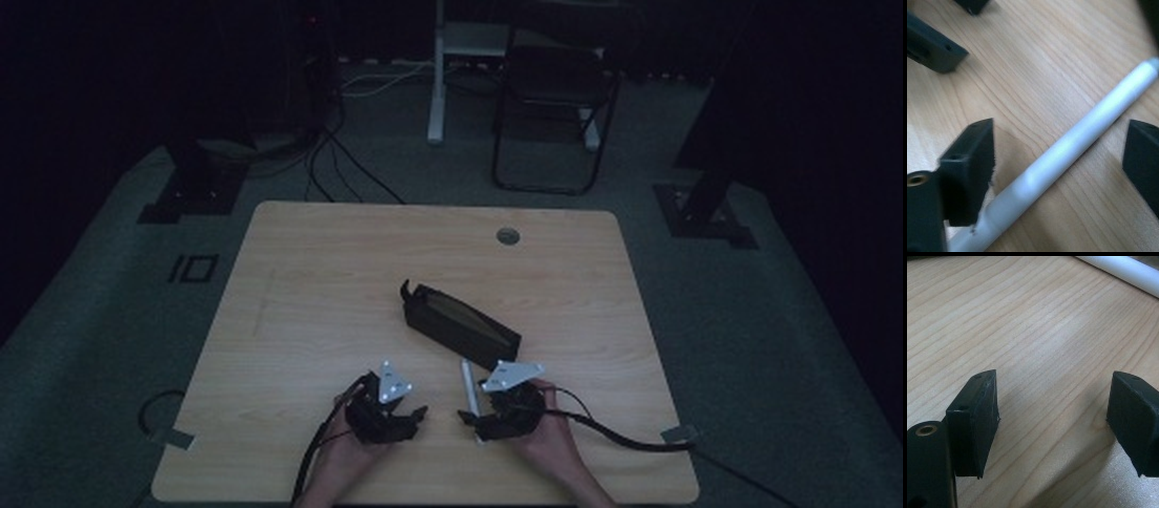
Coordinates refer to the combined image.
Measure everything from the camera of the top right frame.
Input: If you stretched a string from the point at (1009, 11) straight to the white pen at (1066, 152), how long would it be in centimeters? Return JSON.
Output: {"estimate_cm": 12.0}
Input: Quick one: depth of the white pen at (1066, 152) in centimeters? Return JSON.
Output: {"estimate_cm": 10.4}
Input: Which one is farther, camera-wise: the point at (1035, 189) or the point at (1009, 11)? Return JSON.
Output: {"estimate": "point at (1009, 11)"}
